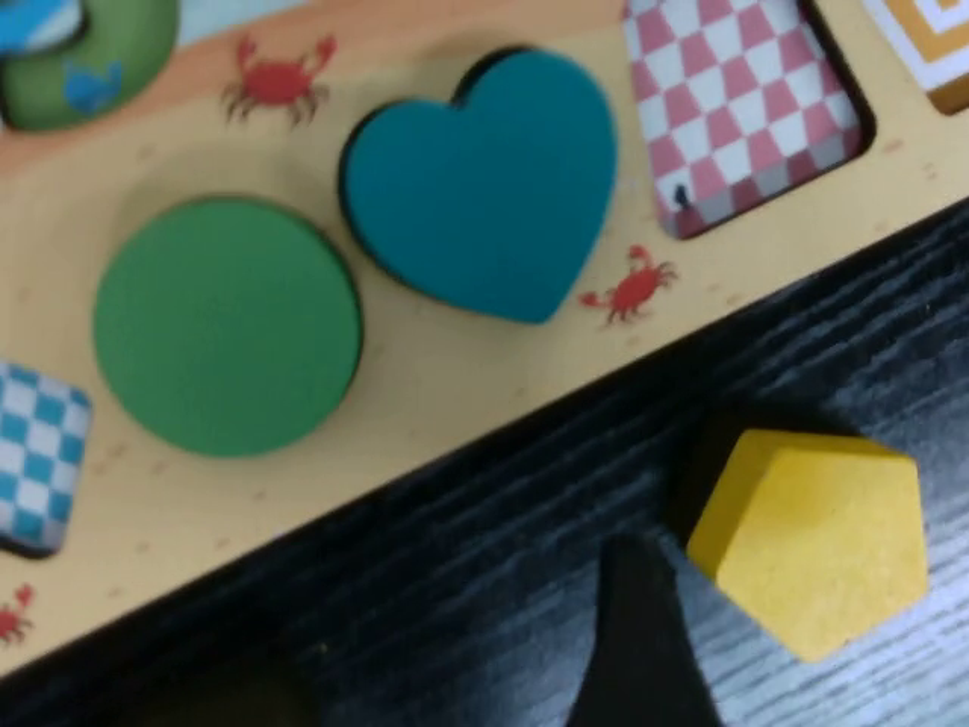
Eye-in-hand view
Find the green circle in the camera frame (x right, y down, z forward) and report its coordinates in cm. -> (-3.5, -0.6, 12.3)
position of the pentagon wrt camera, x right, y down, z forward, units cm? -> (5.0, 2.6, 14.4)
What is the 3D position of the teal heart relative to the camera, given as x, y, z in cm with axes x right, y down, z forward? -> (0.0, -2.6, 12.5)
